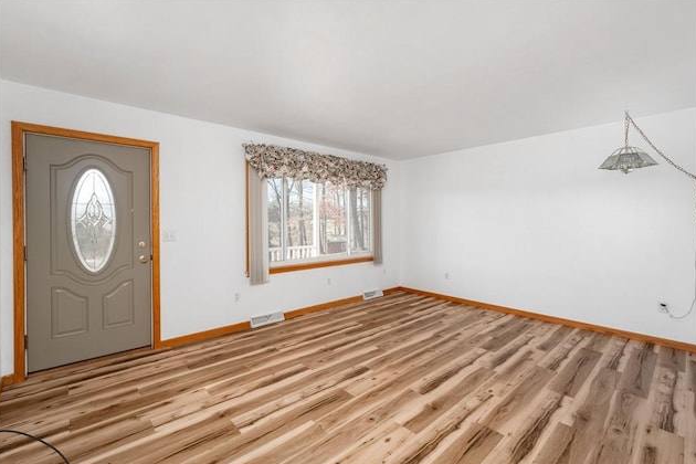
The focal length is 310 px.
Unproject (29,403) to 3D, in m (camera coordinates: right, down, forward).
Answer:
(-2.44, 1.31, 2.38)

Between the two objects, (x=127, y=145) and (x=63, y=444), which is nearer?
(x=63, y=444)

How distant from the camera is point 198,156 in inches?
146

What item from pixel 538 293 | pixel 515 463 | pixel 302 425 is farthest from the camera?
pixel 538 293

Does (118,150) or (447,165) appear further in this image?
(447,165)

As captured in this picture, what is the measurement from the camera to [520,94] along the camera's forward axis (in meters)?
2.97

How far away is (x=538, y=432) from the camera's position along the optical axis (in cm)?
205

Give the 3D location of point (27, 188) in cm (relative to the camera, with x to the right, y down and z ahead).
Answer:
(-287, -39, 276)

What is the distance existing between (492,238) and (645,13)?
3451 millimetres

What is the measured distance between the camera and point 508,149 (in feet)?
15.5

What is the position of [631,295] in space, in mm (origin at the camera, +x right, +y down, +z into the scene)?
(3394, 760, 3738)

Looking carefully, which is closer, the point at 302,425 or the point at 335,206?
the point at 302,425

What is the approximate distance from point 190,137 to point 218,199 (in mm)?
777

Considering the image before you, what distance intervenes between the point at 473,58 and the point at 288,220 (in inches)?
125

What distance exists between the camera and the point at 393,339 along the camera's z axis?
12.0ft

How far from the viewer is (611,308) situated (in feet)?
12.7

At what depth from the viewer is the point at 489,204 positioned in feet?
16.3

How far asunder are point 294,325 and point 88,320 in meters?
2.18

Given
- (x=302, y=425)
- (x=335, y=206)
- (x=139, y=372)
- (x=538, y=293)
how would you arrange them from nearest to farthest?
(x=302, y=425) < (x=139, y=372) < (x=538, y=293) < (x=335, y=206)

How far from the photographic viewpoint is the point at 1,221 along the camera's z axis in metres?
2.64

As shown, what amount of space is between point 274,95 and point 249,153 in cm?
123

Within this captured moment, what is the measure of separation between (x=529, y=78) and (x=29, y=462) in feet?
14.3

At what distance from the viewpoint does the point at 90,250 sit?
3066mm
